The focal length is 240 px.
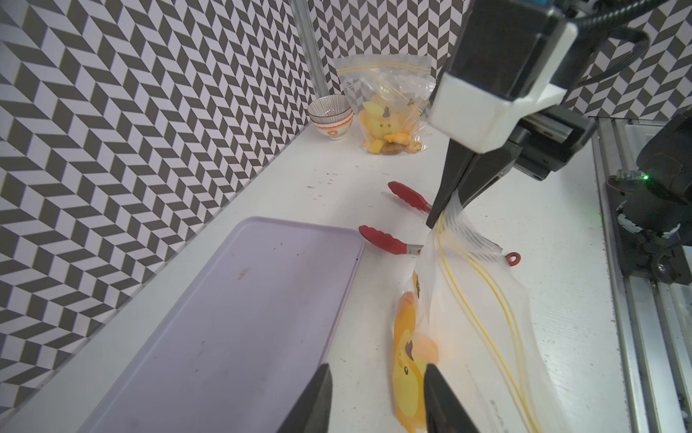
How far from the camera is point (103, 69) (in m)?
0.37

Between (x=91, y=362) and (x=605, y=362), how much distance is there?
2.198 feet

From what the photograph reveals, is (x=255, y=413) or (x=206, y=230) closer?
(x=255, y=413)

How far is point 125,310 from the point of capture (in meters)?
0.40

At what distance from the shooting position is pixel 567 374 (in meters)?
0.26

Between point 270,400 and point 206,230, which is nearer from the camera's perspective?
point 270,400

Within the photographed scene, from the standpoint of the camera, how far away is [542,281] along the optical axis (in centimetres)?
32.7

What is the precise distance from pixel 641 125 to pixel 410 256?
22.11 inches

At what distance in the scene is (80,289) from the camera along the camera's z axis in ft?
1.30

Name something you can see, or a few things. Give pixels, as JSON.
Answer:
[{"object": "bag", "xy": [479, 299]}, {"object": "orange round cookie", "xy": [425, 346]}]

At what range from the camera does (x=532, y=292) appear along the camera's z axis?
1.045 feet

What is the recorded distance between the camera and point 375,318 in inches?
13.01

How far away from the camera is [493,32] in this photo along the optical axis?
3.42 inches

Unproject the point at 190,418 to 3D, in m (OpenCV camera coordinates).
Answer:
(-0.205, 0.217, 0.292)

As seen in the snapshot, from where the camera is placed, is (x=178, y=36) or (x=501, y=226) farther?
(x=178, y=36)

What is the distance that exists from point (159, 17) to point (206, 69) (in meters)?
0.09

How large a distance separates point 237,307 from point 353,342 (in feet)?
0.62

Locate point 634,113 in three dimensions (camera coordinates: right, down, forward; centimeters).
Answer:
(56.9, -22.1, 50.0)
